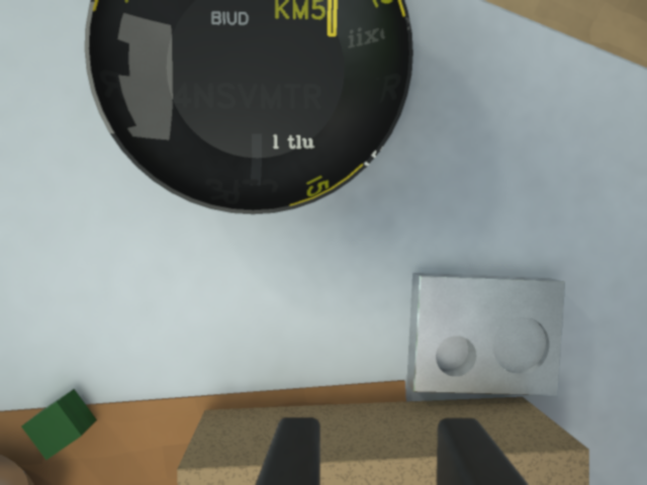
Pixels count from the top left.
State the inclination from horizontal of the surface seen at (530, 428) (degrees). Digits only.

90

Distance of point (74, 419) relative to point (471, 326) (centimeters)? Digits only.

19

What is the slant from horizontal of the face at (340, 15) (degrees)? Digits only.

39

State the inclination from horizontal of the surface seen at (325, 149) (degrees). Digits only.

41

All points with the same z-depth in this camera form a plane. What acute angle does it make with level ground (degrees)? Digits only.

4

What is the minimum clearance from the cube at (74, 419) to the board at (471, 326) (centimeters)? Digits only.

16

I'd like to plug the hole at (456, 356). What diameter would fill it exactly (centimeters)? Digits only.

2

